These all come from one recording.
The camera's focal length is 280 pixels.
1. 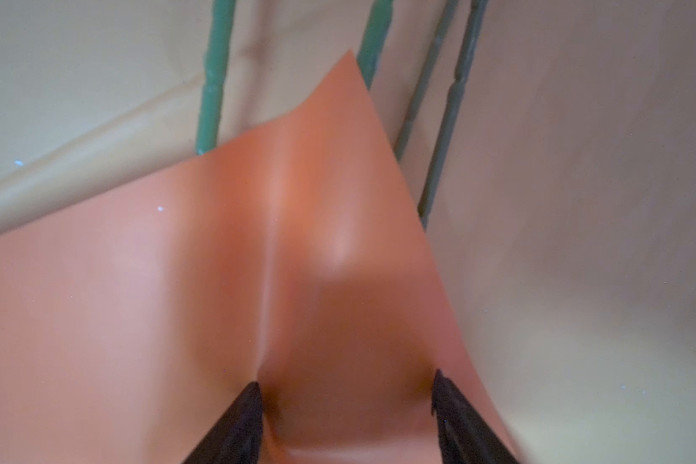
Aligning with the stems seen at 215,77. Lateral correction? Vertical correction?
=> Left 1.5 inches, then up 3.5 inches
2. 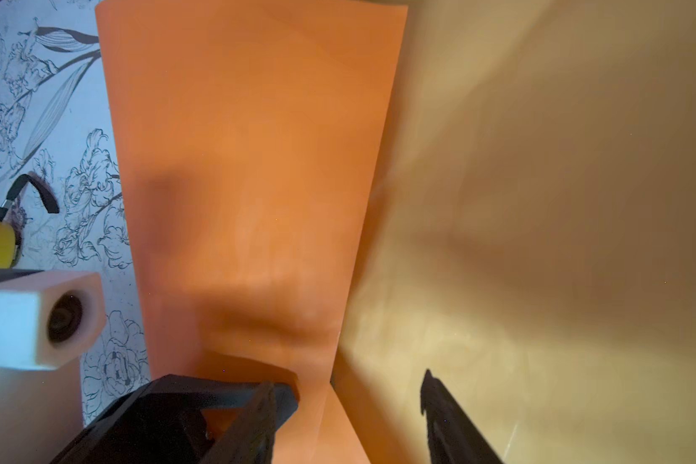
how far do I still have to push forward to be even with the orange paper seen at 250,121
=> Approximately 3.9 inches
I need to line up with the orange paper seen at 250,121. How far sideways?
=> Left 2.0 inches
